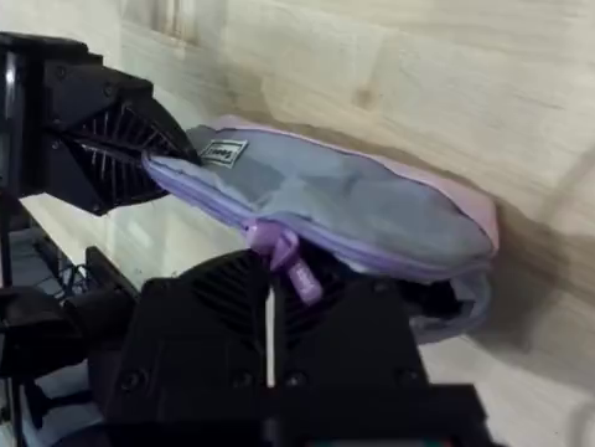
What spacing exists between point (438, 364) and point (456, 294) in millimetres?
73

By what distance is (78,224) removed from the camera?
60.4cm

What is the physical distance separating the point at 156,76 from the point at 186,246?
0.527ft

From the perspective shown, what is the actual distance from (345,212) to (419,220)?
3.3cm

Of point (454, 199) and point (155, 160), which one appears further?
point (155, 160)

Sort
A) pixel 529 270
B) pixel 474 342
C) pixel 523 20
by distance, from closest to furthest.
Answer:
pixel 523 20 → pixel 529 270 → pixel 474 342

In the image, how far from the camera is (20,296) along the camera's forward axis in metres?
0.453

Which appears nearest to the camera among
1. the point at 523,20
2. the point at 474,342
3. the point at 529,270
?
the point at 523,20

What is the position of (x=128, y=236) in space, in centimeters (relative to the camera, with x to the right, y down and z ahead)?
(-19.5, 1.5, 50.9)

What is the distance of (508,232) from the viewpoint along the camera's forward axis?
0.232m

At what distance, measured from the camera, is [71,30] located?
19.79 inches

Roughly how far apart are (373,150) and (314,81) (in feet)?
0.203

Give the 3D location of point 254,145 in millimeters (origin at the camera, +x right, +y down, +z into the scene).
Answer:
(-26, -47, 272)

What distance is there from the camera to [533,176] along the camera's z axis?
0.719 ft

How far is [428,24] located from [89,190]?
0.710 feet

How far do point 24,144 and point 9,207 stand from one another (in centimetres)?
139.9

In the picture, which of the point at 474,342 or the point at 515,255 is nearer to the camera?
the point at 515,255

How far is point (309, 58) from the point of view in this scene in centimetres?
28.9

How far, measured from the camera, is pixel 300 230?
0.672 ft

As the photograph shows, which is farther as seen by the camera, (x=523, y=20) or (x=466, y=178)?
(x=466, y=178)

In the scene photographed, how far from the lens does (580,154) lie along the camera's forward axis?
0.205 m

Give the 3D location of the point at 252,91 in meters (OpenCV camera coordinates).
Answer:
(-0.033, -0.097, 0.329)

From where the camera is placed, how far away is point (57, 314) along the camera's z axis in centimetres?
45.4
